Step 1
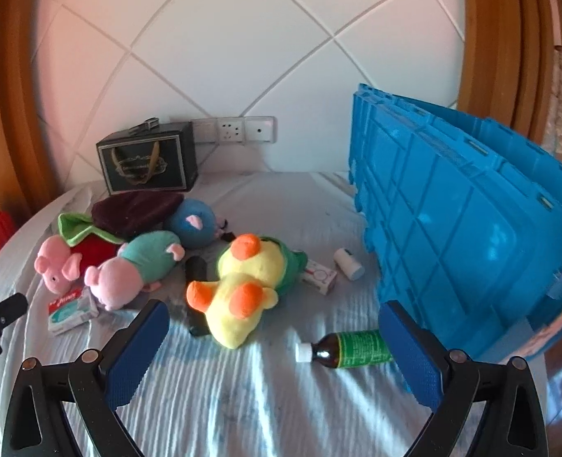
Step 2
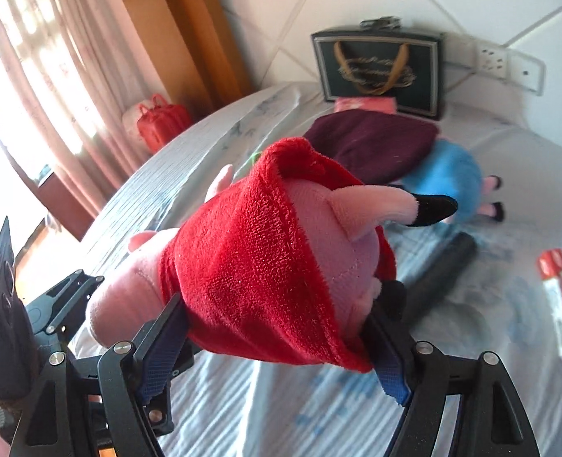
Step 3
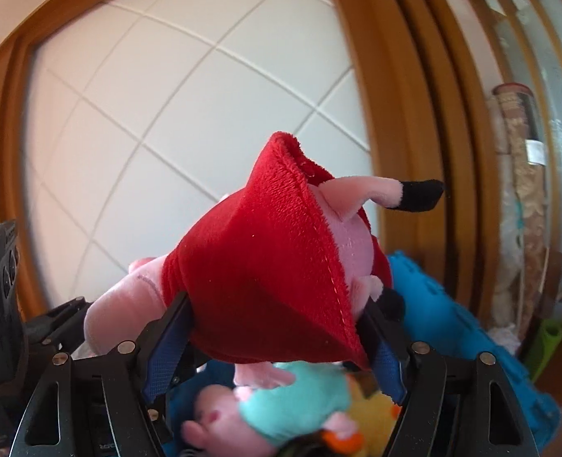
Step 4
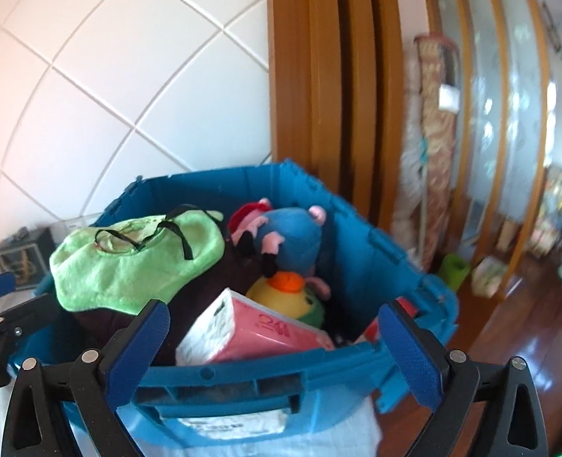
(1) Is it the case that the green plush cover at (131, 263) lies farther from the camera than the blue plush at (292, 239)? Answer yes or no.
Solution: no
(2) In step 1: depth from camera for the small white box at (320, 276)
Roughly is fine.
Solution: 41 cm
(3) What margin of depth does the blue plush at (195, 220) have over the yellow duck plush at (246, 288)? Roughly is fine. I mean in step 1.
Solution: 11 cm
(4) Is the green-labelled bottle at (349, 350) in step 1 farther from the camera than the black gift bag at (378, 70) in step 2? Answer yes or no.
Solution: no
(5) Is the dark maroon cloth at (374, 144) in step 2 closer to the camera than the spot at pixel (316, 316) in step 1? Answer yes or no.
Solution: yes
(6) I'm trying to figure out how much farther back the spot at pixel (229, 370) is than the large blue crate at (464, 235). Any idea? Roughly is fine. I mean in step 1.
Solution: 15 cm
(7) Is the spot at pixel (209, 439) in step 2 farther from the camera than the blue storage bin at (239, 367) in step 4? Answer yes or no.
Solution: yes
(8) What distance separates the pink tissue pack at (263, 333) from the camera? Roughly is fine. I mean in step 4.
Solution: 16 cm
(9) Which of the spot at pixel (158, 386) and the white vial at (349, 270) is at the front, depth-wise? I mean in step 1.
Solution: the spot at pixel (158, 386)
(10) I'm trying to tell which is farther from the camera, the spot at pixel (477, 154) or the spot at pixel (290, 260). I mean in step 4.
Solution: the spot at pixel (477, 154)
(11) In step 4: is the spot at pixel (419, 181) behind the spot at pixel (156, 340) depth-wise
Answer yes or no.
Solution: yes
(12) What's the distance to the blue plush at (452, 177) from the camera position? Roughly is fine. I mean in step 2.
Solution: 21 cm
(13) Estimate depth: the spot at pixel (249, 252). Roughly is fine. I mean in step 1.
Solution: 35 cm
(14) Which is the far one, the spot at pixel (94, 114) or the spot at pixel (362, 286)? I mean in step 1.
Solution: the spot at pixel (94, 114)
